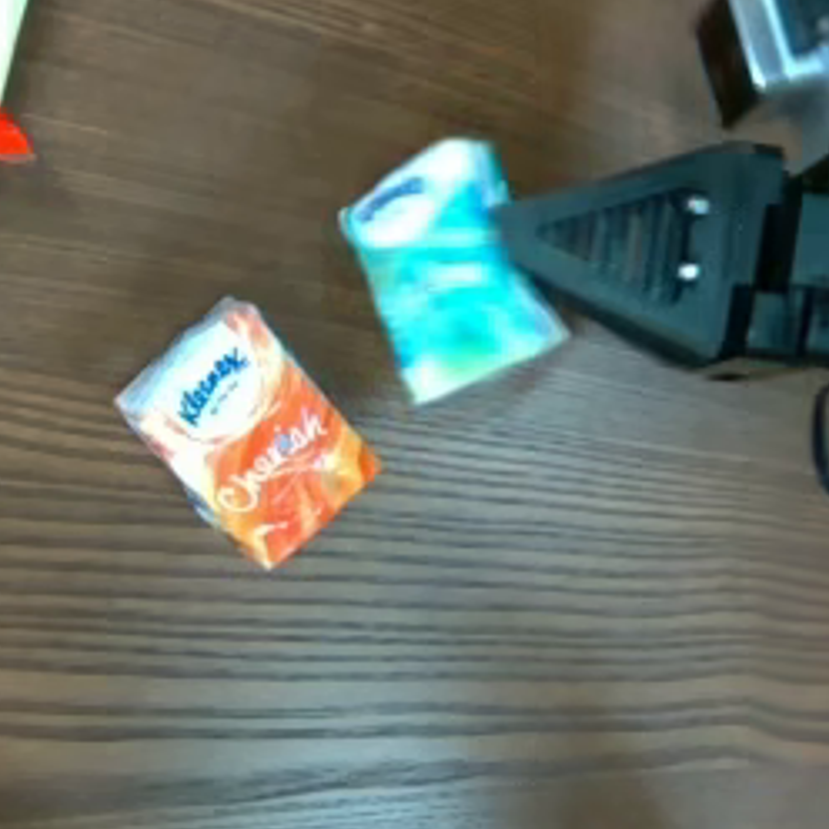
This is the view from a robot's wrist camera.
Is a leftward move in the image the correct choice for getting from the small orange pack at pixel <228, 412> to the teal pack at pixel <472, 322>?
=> no
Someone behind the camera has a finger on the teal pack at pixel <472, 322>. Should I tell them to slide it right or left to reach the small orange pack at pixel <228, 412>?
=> left
